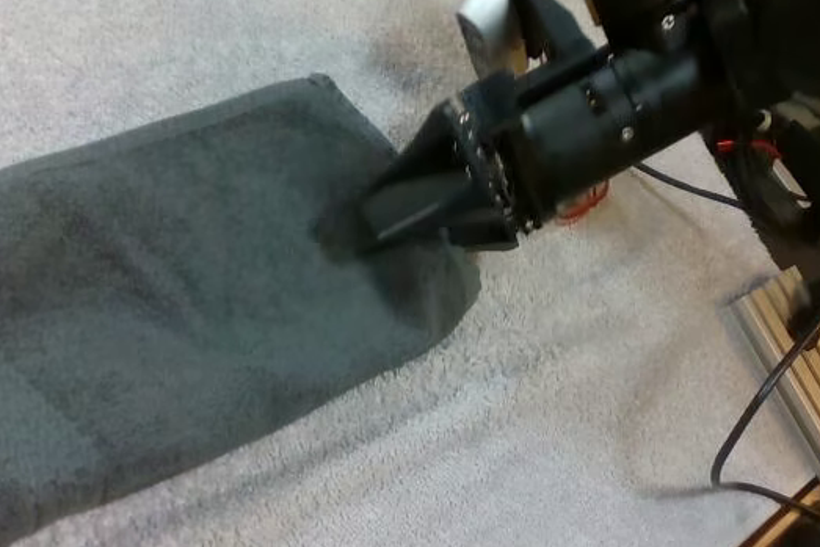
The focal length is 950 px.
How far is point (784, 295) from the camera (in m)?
0.655
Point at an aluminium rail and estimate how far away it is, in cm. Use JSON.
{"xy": [819, 394], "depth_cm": 63.6}
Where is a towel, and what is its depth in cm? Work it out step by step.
Pixel: (177, 317)
Edges: (114, 136), (246, 443)
Size in pixels = √((246 − 114)² + (443 − 136)²) = 334 px
Real size ≈ 15.0 cm
Depth = focal length × real size ÷ size in pixels = 950 × 15.0 ÷ 334 = 42.7 cm
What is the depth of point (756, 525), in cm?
57.8
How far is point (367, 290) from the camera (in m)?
0.467
